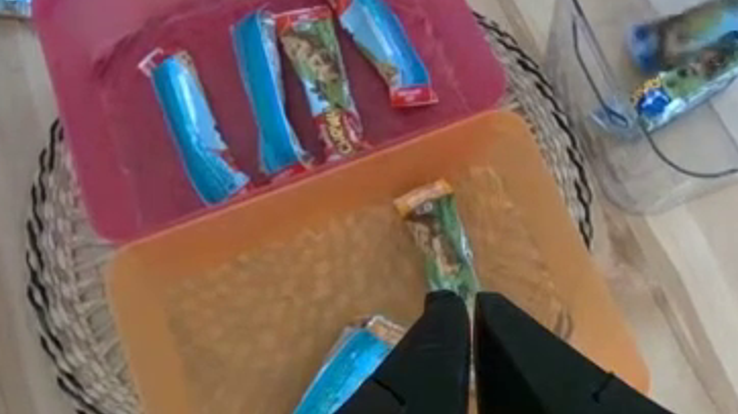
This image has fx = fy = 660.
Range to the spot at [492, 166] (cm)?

About 44.3 cm

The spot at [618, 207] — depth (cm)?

About 44.4 cm

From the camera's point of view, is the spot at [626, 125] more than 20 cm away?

Yes

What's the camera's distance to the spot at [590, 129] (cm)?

About 45.9 cm

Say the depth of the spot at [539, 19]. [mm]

About 492 mm

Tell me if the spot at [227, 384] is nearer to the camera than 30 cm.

No

